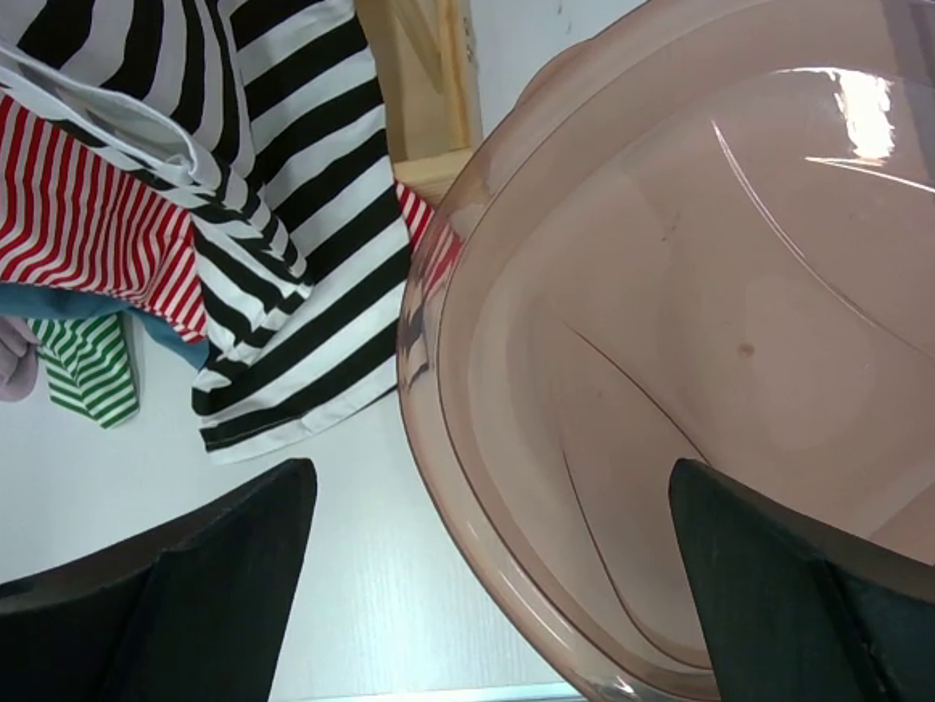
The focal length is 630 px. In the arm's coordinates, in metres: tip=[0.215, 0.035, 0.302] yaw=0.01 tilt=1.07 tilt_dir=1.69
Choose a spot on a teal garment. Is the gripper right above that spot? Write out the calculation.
Teal garment: pixel (2, 298)
Spot straight below the gripper: (582, 500)
Offset right in the picture ≈ -0.353 m
Offset up in the picture ≈ 0.129 m
Picture right, in the arm's axes = (cos(yaw), sin(yaw)) = (cos(0.01), sin(0.01)) = (1.000, 0.010)
Picture up, in the arm's axes = (-sin(yaw), cos(yaw)) = (-0.010, 1.000)
Move = offset right × picture right + offset up × picture up = -0.353 × (1.000, 0.010) + 0.129 × (-0.010, 1.000) = (-0.354, 0.125) m
New position = tip + move = (0.215, 0.035) + (-0.354, 0.125) = (-0.139, 0.160) m
Length of the move = √((-0.354)² + 0.125²) = 0.375 m
Lined up (within 0.02 m)? 0.375 ≥ 0.02, so no
